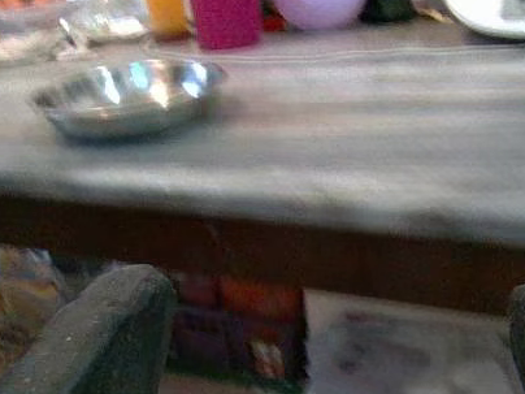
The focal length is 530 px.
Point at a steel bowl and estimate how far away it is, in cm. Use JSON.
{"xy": [126, 95], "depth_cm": 47.8}
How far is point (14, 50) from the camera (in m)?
0.723
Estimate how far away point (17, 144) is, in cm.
41.9
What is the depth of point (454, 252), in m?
0.292
